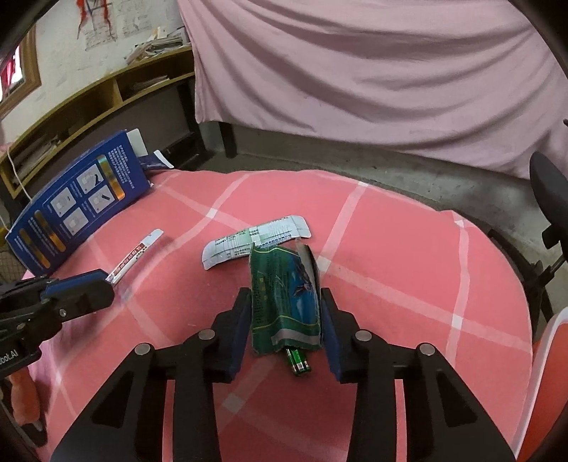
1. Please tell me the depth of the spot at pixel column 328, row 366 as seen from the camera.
~9.6 centimeters
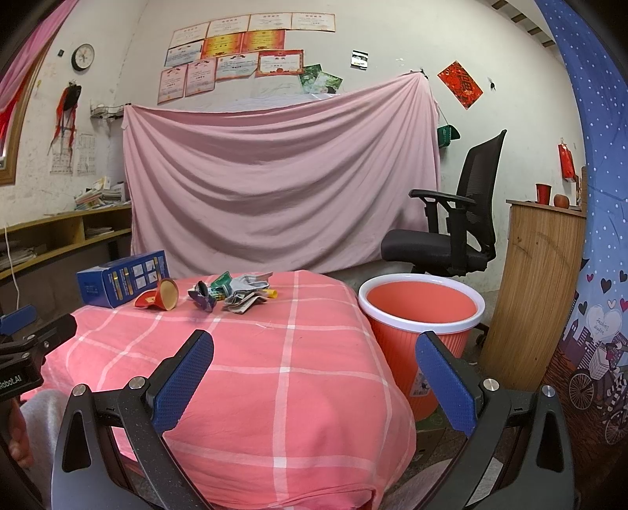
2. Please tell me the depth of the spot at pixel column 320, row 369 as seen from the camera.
~21.9 centimeters
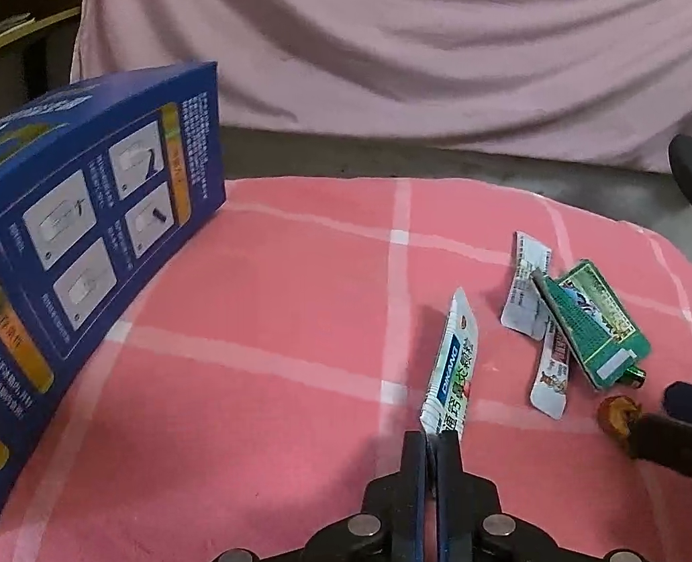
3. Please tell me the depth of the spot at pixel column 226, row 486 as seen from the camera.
~10.1 centimeters
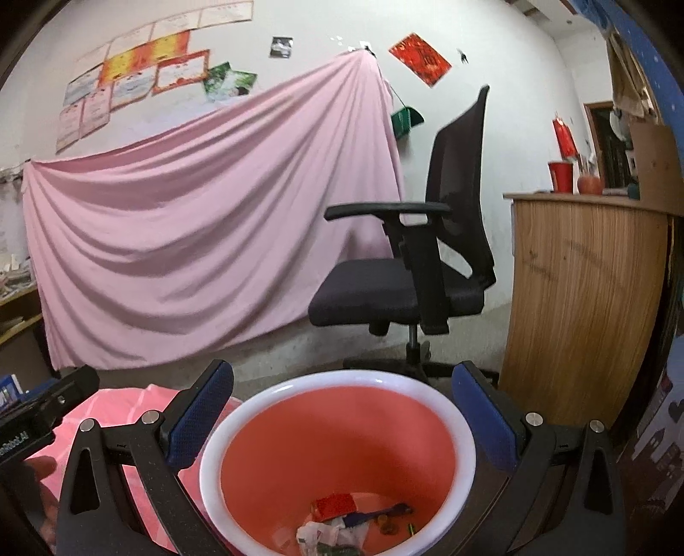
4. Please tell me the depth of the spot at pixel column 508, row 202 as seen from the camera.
~131.7 centimeters
